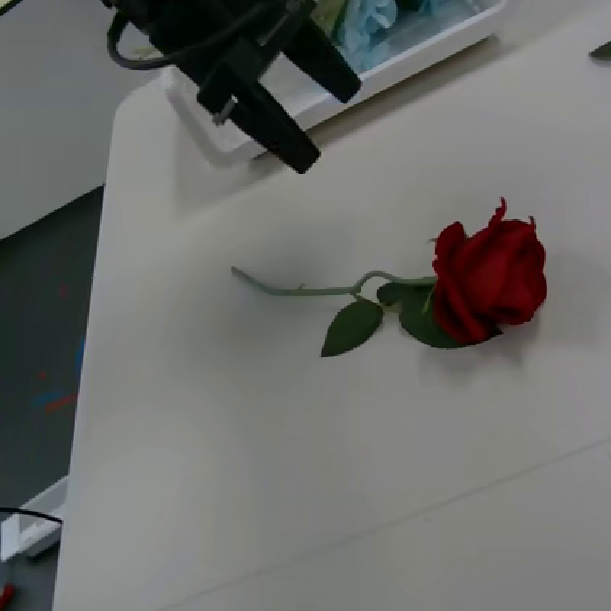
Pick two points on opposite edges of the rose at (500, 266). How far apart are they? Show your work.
Actual size ≈ 7.7 cm
Edge pixels: (433, 297), (544, 247)
Size in the image = √((544 - 433)² + (297 - 247)²) = 122 px
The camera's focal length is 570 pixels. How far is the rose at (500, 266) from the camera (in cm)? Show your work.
Distance = focal length · actual size / size in the image = 570 · 7.7 / 122 = 36.0 cm
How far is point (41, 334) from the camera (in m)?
2.176
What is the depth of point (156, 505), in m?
0.429
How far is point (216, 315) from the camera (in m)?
0.526
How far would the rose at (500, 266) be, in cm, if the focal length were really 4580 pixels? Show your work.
Distance = focal length · actual size / size in the image = 4580 · 7.7 / 122 = 289.1 cm
